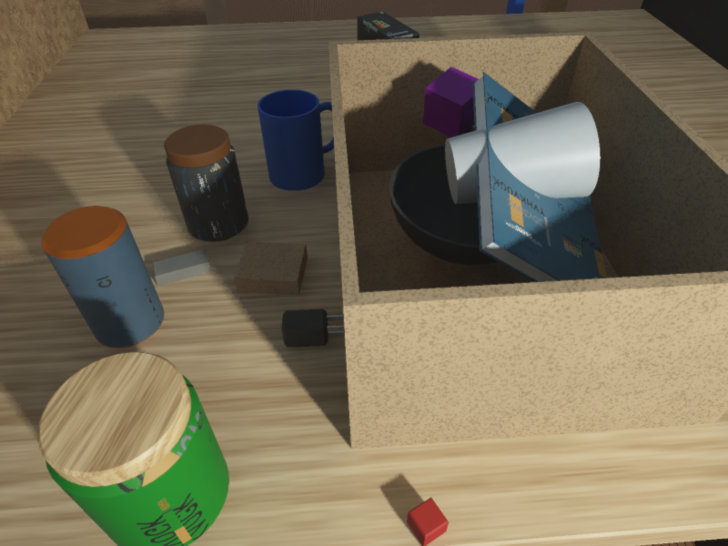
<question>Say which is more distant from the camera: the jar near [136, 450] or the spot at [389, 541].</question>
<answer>spot at [389, 541]</answer>
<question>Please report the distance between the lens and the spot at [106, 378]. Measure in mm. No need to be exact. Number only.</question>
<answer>318</answer>
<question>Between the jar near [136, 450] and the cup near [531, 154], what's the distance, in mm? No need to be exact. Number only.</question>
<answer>351</answer>
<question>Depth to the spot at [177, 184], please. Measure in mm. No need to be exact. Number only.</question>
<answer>542</answer>
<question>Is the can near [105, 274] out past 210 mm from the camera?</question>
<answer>Yes</answer>
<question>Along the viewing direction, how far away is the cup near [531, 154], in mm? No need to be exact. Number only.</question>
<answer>418</answer>
